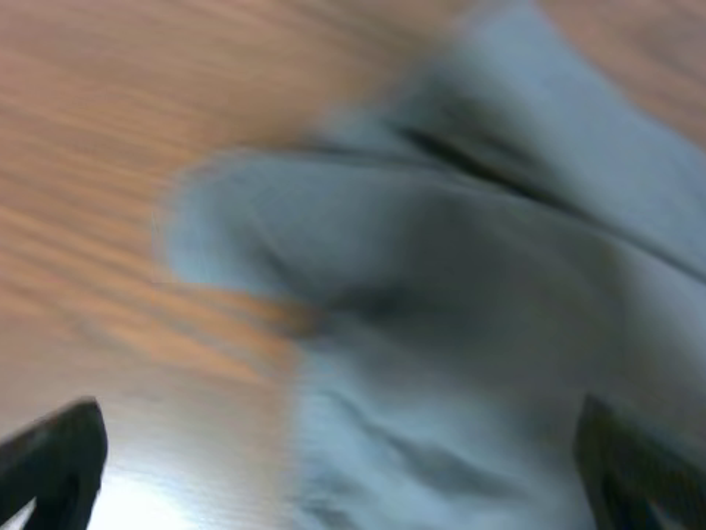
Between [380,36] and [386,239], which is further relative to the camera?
[380,36]

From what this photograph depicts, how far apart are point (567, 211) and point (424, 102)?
4.10 inches

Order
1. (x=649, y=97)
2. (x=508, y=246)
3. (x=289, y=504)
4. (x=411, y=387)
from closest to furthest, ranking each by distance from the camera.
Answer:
(x=289, y=504), (x=411, y=387), (x=508, y=246), (x=649, y=97)

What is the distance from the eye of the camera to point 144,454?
21.5 cm

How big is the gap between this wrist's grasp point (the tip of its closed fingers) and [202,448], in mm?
150

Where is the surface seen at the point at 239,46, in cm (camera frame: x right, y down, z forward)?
(-6.5, -12.4, 26.7)

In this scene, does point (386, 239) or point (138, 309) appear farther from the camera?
point (386, 239)

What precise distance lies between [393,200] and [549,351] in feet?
0.384

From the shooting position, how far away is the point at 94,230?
232 millimetres

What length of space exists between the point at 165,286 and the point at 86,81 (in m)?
0.120

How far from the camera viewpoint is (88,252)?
0.753 ft

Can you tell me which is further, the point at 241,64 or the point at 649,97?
the point at 649,97

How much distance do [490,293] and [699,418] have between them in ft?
0.446

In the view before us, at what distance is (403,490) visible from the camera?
0.762ft

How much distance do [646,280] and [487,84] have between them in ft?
0.482

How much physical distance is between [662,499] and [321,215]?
0.202 meters

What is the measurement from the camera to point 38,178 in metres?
0.233

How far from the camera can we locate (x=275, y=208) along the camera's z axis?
0.822 ft

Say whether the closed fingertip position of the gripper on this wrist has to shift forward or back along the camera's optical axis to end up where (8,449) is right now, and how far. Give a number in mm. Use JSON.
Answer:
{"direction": "back", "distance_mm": 23}

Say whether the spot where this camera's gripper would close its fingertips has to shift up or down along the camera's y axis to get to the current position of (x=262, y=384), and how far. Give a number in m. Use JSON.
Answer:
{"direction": "down", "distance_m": 0.024}

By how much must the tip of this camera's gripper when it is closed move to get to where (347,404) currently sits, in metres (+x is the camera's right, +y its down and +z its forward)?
(0.001, 0.034, 0.141)

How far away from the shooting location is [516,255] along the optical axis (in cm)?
26.9

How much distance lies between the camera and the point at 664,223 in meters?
0.289

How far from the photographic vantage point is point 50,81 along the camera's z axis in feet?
0.802

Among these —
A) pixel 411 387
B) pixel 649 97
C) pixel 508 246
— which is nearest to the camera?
pixel 411 387

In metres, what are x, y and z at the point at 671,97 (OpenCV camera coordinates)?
(0.205, -0.108, 0.312)

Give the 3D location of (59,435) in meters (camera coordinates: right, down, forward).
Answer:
(-0.051, 0.029, 0.080)
